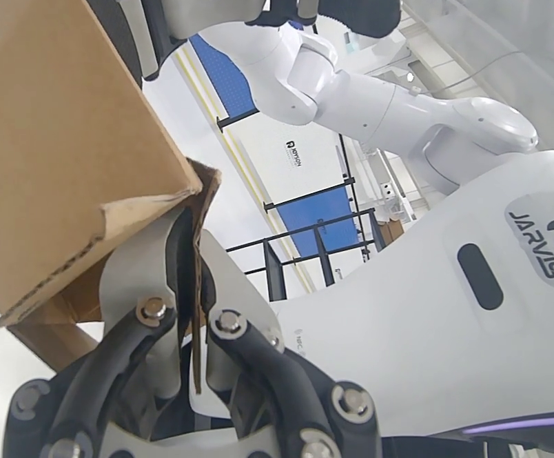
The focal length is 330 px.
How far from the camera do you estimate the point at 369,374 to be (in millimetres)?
413

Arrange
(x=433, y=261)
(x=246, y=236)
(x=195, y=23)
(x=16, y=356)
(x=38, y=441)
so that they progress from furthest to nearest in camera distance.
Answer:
1. (x=246, y=236)
2. (x=433, y=261)
3. (x=16, y=356)
4. (x=195, y=23)
5. (x=38, y=441)

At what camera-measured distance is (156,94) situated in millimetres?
2238

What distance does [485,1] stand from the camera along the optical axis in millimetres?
4565

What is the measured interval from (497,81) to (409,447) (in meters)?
4.671

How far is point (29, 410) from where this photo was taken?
0.058 meters

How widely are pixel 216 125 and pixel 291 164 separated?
1022 millimetres

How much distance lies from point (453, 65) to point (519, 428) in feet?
19.326

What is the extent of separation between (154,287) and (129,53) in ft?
0.399

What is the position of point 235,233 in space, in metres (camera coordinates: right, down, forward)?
(-0.368, 0.040, 2.958)

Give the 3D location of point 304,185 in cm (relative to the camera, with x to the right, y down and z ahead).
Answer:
(32.0, -52.1, 414.0)

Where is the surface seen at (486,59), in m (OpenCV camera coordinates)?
(2.658, -2.161, 4.779)

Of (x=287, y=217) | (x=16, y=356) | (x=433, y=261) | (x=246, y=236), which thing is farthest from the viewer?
(x=287, y=217)

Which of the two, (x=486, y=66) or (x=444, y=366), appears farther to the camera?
(x=486, y=66)

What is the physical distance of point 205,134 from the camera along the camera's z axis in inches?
119.84

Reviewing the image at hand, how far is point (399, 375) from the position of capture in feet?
1.271

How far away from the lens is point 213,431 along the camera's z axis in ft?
1.708

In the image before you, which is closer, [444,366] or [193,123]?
[444,366]

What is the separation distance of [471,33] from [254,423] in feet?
19.852

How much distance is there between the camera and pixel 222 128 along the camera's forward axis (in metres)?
3.530

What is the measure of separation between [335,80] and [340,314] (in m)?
0.316

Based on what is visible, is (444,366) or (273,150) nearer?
(444,366)

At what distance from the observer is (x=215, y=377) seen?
0.288 ft
